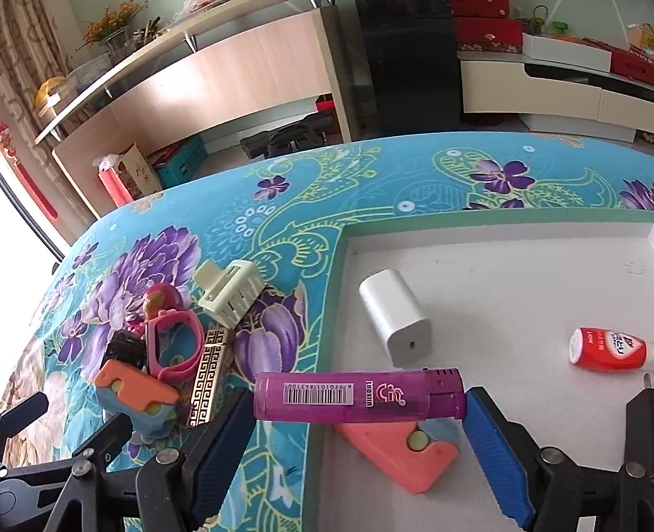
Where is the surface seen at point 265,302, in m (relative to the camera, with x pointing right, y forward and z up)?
(-0.051, 0.259, -0.029)

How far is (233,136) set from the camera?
1.640 meters

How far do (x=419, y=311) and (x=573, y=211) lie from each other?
165 mm

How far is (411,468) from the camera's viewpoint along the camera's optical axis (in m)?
0.126

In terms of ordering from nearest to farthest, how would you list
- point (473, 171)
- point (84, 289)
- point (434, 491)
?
point (434, 491) → point (473, 171) → point (84, 289)

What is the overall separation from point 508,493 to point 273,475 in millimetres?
144

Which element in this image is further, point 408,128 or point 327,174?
point 408,128

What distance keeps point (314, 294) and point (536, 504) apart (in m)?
0.212

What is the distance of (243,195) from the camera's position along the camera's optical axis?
36.7 cm

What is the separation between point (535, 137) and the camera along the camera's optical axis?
0.311m

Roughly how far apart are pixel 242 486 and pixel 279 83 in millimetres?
1440

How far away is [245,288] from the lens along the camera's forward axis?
0.813ft

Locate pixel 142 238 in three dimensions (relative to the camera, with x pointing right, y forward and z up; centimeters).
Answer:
(-25.8, 39.7, 4.6)

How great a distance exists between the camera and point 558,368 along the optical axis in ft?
0.492

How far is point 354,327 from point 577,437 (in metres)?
0.162

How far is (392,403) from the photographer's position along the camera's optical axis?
0.341 feet

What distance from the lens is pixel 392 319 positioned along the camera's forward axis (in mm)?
162

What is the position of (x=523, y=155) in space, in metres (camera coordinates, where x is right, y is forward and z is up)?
(0.211, 0.292, 0.129)

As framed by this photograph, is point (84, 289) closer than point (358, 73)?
Yes

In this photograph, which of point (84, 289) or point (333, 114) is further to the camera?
point (333, 114)

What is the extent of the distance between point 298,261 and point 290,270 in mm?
11

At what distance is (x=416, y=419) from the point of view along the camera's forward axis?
10.4 centimetres

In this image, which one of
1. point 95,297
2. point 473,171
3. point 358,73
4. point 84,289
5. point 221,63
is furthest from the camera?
point 358,73
